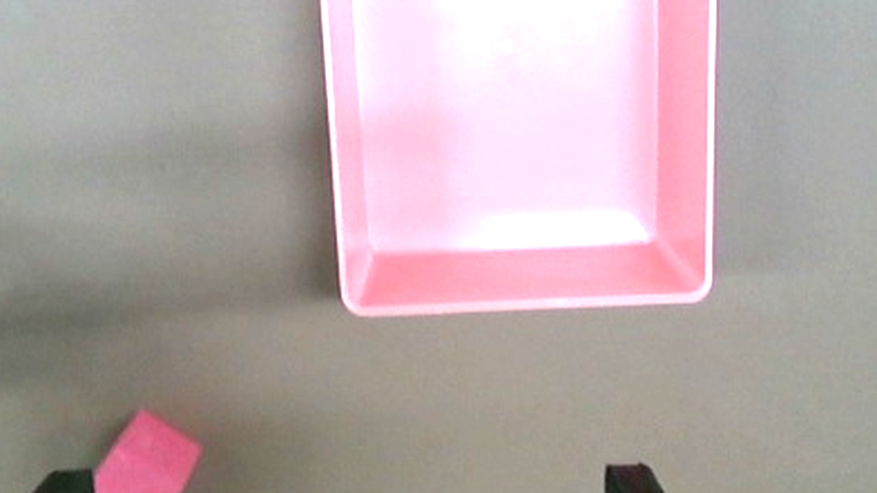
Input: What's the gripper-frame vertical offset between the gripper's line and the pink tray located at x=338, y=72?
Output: up 0.072 m
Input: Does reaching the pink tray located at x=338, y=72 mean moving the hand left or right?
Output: left
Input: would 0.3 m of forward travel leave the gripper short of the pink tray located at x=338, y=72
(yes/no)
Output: yes
